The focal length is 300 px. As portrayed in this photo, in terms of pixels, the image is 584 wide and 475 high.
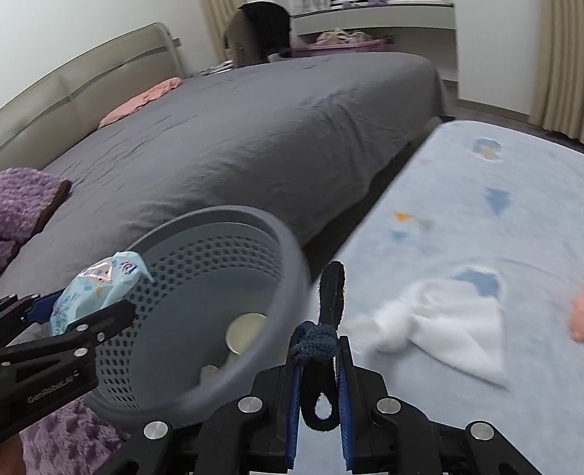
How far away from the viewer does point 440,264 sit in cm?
23.8

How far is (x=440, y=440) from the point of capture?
5.7 cm

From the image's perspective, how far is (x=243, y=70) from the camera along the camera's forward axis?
1486mm

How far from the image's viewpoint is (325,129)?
63.3cm

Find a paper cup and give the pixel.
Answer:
(245,331)

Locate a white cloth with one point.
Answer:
[449,331]

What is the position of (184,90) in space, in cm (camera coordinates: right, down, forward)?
(-63.8, -87.4, 154.3)

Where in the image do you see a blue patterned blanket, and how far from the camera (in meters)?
(537, 248), 0.222 meters

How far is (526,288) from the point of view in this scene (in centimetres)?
19.6

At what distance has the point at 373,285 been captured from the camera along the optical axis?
9.38 inches

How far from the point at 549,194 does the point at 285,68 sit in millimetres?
1122

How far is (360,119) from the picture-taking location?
709mm

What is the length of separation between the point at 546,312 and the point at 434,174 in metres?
0.22

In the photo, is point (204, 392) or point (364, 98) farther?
point (364, 98)

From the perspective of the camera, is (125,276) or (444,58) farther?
(444,58)

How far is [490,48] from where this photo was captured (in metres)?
1.31

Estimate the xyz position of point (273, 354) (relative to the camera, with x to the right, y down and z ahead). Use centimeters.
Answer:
(-1.4, 8.1, 19.8)

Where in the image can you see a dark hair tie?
[329,307]

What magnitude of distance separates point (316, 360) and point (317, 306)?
0.457 feet

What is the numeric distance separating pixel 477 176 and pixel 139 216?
477mm

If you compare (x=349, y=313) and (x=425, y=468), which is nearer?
(x=425, y=468)
